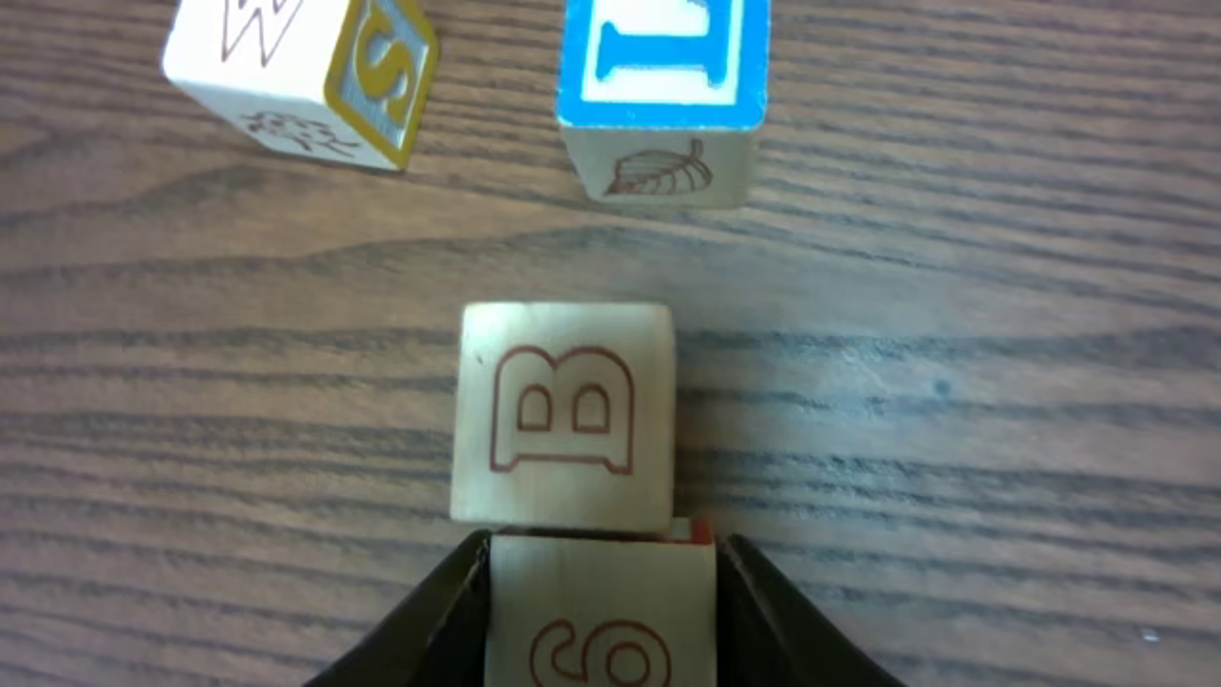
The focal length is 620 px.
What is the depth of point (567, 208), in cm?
11.9
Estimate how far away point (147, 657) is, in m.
0.116
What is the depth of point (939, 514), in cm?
10.1
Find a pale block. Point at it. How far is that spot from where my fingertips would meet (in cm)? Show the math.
Where the fingertips would meet: at (604, 568), depth ~ 9.5 cm
Pale block: at (565, 373), depth ~ 8.3 cm
Ahead = object depth - fingertip depth = 8.3 - 9.5 = -1.2 cm
Right of the fingertips ~ -0.5 cm
Down from the fingertips ~ -3.1 cm
Straight-line distance = sqrt(ahead**2 + right**2 + down**2) = sqrt((-1.2)**2 + (-0.5)**2 + (-3.1)**2) = 3.4 cm
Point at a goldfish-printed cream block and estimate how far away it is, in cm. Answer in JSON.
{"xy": [311, 69], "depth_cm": 9.8}
